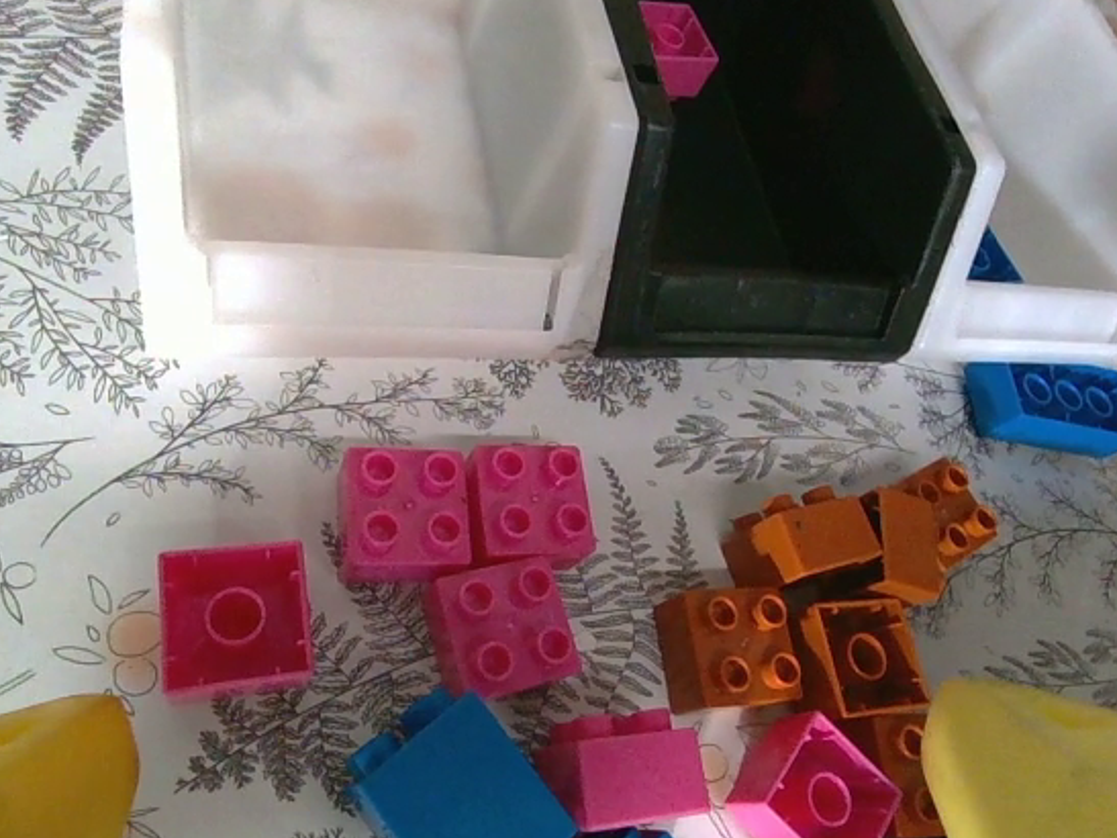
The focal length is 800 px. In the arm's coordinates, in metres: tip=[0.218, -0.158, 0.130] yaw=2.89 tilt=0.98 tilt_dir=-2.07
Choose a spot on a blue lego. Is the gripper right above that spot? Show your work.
Blue lego: pixel (466, 794)
Where the gripper would land: (389, 783)
Offset right in the picture ≈ 0.017 m
Offset up in the picture ≈ -0.002 m
Picture right, in the arm's axes = (cos(yaw), sin(yaw)) = (cos(2.89), sin(2.89)) = (-0.969, 0.249)
Picture up, in the arm's axes = (-sin(yaw), cos(yaw)) = (-0.249, -0.969)
Move = offset right × picture right + offset up × picture up = 0.017 × (-0.969, 0.249) + (-0.002) × (-0.249, -0.969) = (-0.016, 0.006) m
New position = tip + move = (0.218, -0.158) + (-0.016, 0.006) = (0.202, -0.152) m
Length of the move = √((-0.016)² + 0.006²) = 0.017 m
Lined up (within 0.02 m)? 0.017 < 0.02, so yes
